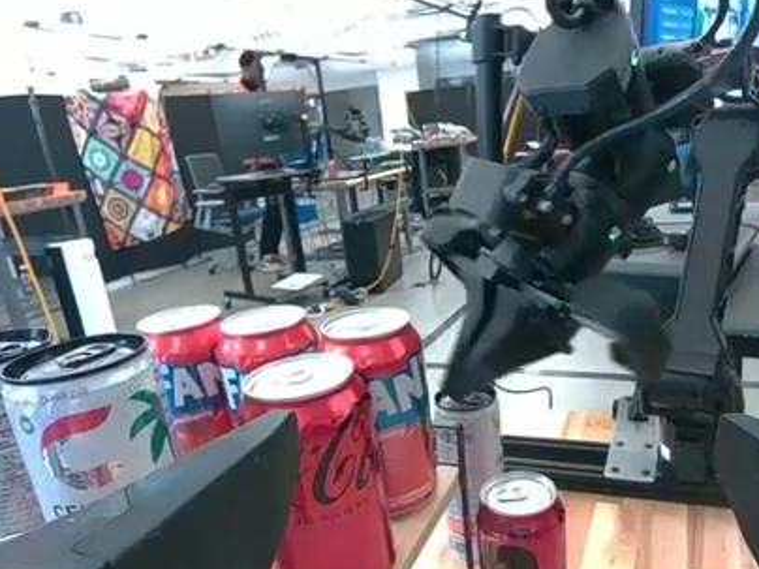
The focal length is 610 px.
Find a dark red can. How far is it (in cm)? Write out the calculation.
Location: (521, 511)
Edges: (481, 563), (565, 559)
Size in pixels = √((565 - 481)² + (563 - 559)²) = 84 px
Real size ≈ 6.0 cm
Distance from the camera = focal length · real size / size in pixels = 610 · 6.0 / 84 = 43.6 cm
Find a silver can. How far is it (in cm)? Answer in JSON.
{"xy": [83, 385], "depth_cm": 23.1}
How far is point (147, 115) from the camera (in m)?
5.181
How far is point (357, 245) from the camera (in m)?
4.460
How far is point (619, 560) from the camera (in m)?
0.537
